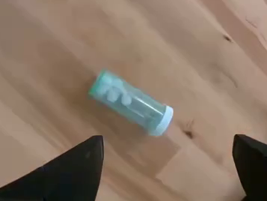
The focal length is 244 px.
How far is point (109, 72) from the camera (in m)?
0.186
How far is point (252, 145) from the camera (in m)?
0.092
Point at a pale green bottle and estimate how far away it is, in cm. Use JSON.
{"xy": [130, 103], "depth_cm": 17.7}
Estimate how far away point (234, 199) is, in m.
0.226
